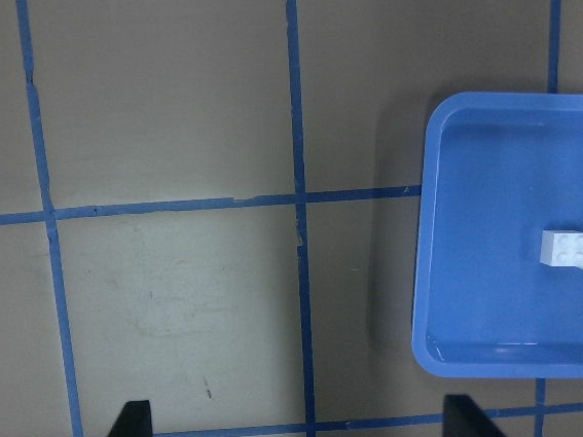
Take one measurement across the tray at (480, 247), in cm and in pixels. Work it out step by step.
Real size ≈ 26.4 cm
Edge pixels: (497, 93), (497, 377)
Apparent size = 377 - 93 = 284 px
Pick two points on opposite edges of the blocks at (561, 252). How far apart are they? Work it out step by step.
Real size ≈ 3.5 cm
Edge pixels: (561, 230), (561, 266)
Apparent size = 266 - 230 = 36 px
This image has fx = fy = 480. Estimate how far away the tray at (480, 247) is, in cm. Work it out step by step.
Depth = focal length × real size / apparent size = 480 × 26.4 / 284 = 44.6 cm
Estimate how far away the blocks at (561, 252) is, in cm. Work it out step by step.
Depth = focal length × real size / apparent size = 480 × 3.5 / 36 = 46.7 cm
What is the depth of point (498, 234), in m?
0.465
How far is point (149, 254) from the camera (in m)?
0.463
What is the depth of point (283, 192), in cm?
45.6
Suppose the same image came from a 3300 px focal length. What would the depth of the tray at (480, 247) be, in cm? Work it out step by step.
Depth = focal length × real size / apparent size = 3300 × 26.4 / 284 = 306.8 cm
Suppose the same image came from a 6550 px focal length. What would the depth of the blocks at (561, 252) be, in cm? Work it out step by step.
Depth = focal length × real size / apparent size = 6550 × 3.5 / 36 = 636.8 cm
